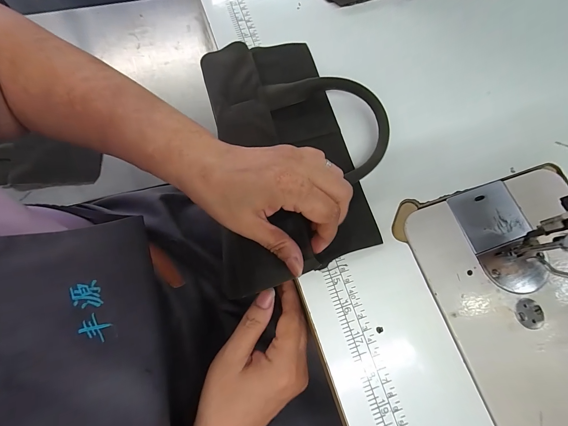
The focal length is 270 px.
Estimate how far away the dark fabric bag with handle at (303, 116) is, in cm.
26.3
